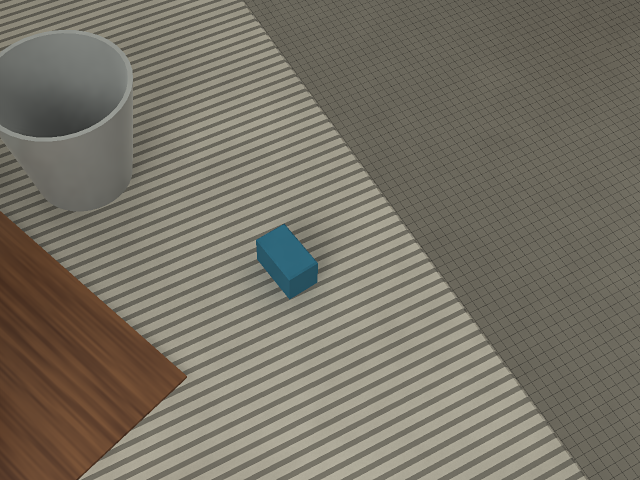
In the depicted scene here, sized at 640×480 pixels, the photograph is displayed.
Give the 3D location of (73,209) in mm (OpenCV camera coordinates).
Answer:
(-162, -20, 579)

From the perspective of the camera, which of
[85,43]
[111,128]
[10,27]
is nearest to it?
[111,128]

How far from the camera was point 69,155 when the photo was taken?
518 millimetres

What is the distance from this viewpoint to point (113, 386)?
51.0cm

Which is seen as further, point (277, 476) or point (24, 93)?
point (24, 93)

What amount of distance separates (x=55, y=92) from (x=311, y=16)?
145.0cm

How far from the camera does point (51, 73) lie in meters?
0.569

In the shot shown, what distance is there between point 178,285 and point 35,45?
0.574 ft

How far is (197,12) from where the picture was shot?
0.690 m

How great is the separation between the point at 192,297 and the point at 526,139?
1.347m

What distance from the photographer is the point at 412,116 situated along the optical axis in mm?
1804

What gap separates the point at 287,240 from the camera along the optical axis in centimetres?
54.1

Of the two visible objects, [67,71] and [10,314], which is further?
[67,71]

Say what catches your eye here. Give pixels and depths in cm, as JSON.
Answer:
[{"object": "block", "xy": [287, 261], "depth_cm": 53.3}]

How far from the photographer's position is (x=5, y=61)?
0.542 metres

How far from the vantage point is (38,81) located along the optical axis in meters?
0.568

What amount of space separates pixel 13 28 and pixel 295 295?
1.057ft

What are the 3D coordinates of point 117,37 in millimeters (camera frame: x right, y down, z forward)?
(-155, -155, 672)
